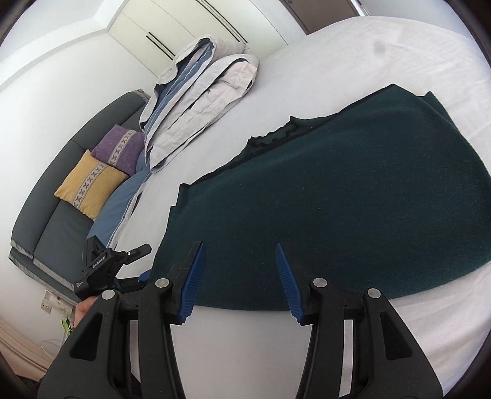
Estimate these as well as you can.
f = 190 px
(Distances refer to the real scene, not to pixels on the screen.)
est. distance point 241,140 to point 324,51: 485 mm
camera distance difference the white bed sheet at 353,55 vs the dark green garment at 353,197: 191 mm
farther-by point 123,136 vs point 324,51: 729 mm
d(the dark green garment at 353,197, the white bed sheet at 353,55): 473 mm
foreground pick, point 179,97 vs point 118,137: Point 179,97
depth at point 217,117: 680 mm
